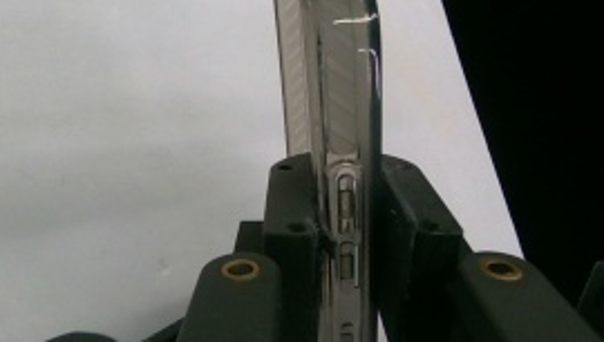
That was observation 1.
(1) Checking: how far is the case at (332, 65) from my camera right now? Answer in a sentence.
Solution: The camera is separated from the case at (332, 65) by 3.2 inches.
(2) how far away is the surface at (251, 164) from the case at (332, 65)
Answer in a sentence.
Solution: The distance separating the case at (332, 65) and the surface at (251, 164) is roughly 6.6 inches.
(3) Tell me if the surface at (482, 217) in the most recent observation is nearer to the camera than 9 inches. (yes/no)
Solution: No.
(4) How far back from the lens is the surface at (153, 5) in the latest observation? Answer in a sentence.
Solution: The estimated depth of the surface at (153, 5) in the latest observation from the camera is 8.8 inches.
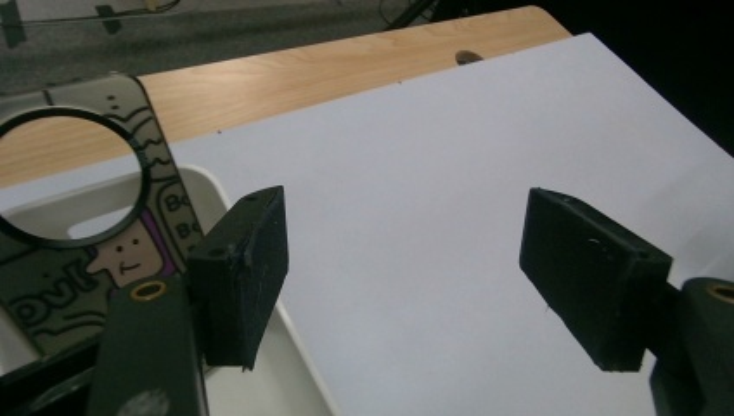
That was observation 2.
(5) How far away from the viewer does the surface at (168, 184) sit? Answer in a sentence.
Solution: The estimated depth of the surface at (168, 184) from the camera is 6.9 inches.
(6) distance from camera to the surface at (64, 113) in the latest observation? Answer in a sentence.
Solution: From where the picture was taken, the surface at (64, 113) in the latest observation is about 5.6 inches away.
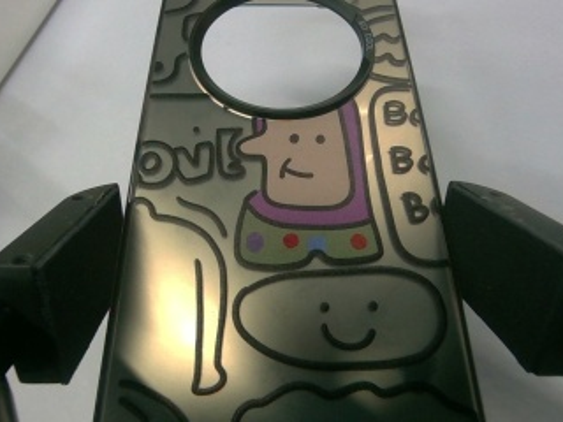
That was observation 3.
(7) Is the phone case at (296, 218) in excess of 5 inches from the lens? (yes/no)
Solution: No.
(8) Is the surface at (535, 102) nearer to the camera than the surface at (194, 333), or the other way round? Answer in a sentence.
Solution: Between the surface at (194, 333) and the surface at (535, 102), the one that comes first in depth is the surface at (194, 333).
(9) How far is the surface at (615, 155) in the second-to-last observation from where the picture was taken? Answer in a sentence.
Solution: The distance from the camera to the surface at (615, 155) in the second-to-last observation is 17.8 inches.
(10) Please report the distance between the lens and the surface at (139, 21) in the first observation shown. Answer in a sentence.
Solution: In camera coordinates, the surface at (139, 21) in the first observation shown has a depth of 8.5 inches.
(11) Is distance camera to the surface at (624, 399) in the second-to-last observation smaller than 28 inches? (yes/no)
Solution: Yes.
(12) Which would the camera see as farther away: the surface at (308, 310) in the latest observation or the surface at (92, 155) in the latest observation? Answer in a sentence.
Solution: Of the two, the surface at (308, 310) in the latest observation and the surface at (92, 155) in the latest observation, the farther is the surface at (92, 155) in the latest observation.
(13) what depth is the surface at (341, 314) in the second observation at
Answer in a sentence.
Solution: Measured from the camera, the surface at (341, 314) in the second observation is 10.6 inches away.
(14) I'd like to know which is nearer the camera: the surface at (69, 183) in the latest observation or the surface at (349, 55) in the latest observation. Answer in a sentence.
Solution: The nearer to the camera, of the surface at (69, 183) in the latest observation and the surface at (349, 55) in the latest observation, is the surface at (349, 55) in the latest observation.
